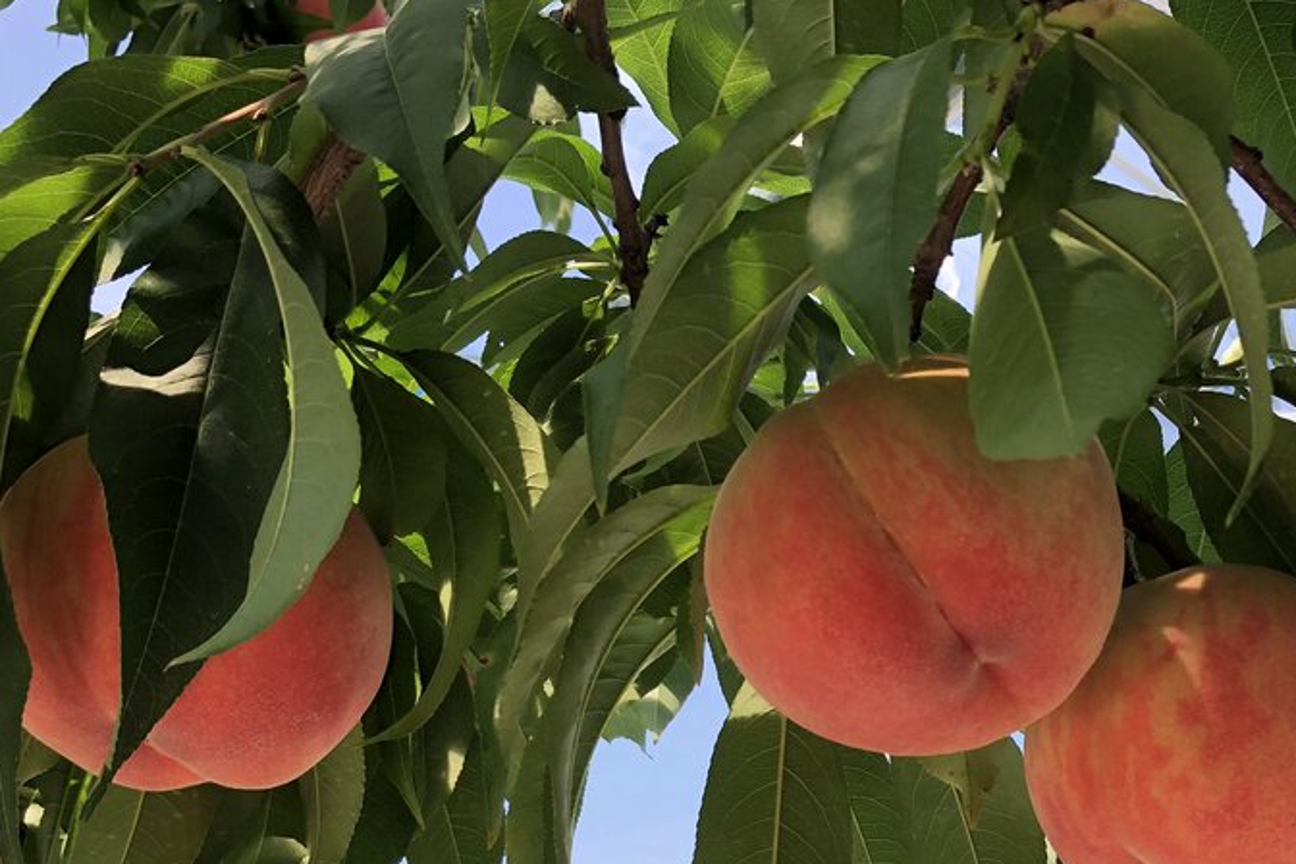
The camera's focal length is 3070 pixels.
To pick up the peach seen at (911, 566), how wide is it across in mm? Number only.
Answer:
86
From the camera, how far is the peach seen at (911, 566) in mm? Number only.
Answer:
642
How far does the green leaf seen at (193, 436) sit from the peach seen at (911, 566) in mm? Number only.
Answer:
149
